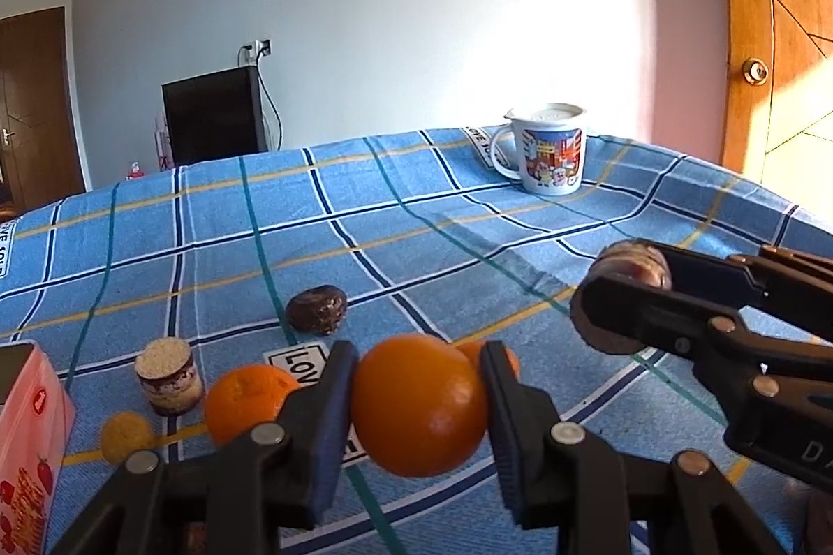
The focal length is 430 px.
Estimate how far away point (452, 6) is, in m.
1.184
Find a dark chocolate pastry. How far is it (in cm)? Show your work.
Position in the image: (318, 308)
Endpoints: (316, 286), (316, 336)
Size in the image = 336 - 286 = 50 px
Real size ≈ 3.1 cm
Depth = focal length * real size / size in the image = 430 * 3.1 / 50 = 26.7 cm
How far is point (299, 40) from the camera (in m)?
1.513
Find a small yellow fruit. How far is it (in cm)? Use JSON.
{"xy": [126, 435], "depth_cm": 14.6}
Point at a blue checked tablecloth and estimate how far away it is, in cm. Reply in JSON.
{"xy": [429, 243], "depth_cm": 36.9}
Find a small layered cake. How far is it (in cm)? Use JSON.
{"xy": [168, 377], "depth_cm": 17.6}
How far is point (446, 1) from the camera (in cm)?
118.4
